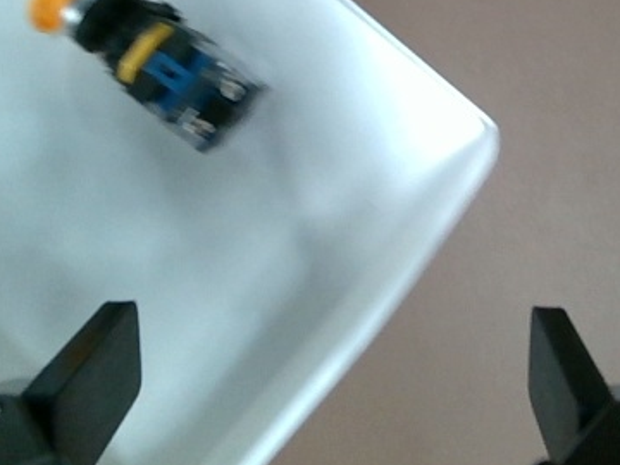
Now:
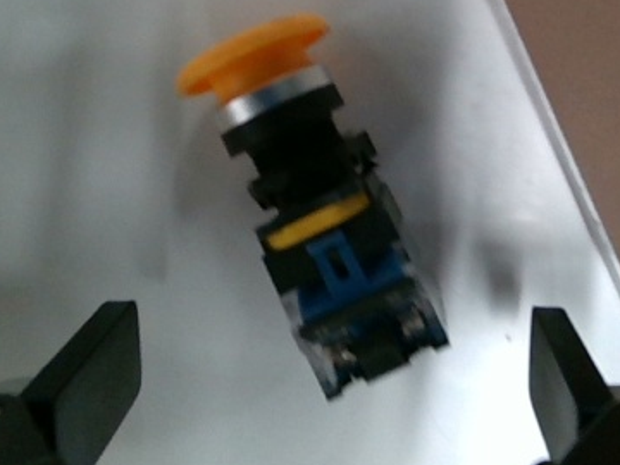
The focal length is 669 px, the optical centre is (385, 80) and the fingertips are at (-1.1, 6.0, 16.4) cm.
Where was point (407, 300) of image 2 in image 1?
[217, 73]
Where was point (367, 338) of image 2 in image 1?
[207, 106]
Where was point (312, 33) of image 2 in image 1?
out of view
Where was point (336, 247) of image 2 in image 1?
[163, 62]
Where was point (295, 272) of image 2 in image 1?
[145, 88]
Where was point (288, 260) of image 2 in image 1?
[138, 83]
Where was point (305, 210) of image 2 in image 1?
[130, 48]
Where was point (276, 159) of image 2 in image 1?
[104, 33]
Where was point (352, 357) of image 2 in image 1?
[209, 125]
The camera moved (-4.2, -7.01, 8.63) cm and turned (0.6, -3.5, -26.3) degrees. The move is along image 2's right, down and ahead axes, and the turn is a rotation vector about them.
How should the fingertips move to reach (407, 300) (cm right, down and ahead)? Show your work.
Same point in image 1: (217, 73)
Lens distortion: small
With the camera's turn undone = (217, 73) rotated by (-0.6, 3.5, 26.3) degrees = (277, 16)
Disparity in y = 16 - 300 = -284 px
Pixels from centre = 16 - 80 = -64 px
Depth = (focal length * move down - pixels from centre * move ahead) / disparity = (669 * (-7.01) - (-64) * 8.63) / (-284) = (-4689.69 - (-552.32)) / (-284) = -4137.37 / (-284) = 14.6 cm
Right of the camera = (x - centre x) * depth / focal length = (407 - 385) * 14.6 / 669 = 0.5 cm
Down from the camera = (y - centre y) * depth / focal length = (300 - 80) * 14.6 / 669 = 4.8 cm
Offset = (right, down, depth) - fingertips = (0.5, 4.8, 14.6) - (-1.1, 6.0, 16.4) = (1.6, -1.2, -1.8) cm
Between the fingers? maybe
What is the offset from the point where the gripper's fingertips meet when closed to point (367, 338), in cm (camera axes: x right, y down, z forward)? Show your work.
Same point in image 1: (207, 106)
Lens distortion: small
With the camera's turn undone = (207, 106) rotated by (-0.6, 3.5, 26.3) degrees = (254, 41)
Disparity in y = 41 - 338 = -297 px
Pixels from centre = 41 - 80 = -39 px
Depth = (focal length * move down - pixels from centre * move ahead) / disparity = (669 * (-7.01) - (-39) * 8.63) / (-297) = (-4689.69 - (-336.57)) / (-297) = -4353.12 / (-297) = 14.7 cm
Right of the camera = (x - centre x) * depth / focal length = (367 - 385) * 14.7 / 669 = -0.4 cm
Down from the camera = (y - centre y) * depth / focal length = (338 - 80) * 14.7 / 669 = 5.7 cm
Offset = (right, down, depth) - fingertips = (-0.4, 5.7, 14.7) - (-1.1, 6.0, 16.4) = (0.7, -0.3, -1.7) cm
Between the fingers? yes
